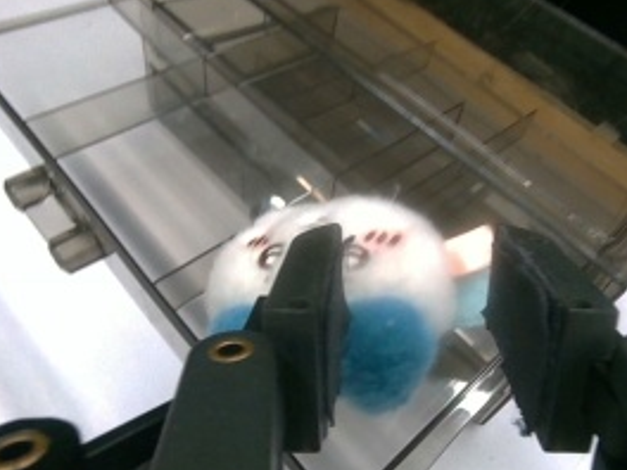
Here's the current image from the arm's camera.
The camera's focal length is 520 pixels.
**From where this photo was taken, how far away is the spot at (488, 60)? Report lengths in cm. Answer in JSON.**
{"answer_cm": 26.1}

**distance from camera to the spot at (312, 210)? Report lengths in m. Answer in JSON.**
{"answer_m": 0.138}

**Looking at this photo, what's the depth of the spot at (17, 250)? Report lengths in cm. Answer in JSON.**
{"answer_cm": 23.3}

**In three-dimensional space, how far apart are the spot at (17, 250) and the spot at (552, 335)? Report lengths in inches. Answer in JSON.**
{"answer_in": 8.9}

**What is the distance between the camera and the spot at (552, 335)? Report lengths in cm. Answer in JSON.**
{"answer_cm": 7.2}

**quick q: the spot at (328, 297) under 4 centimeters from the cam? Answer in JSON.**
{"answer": false}

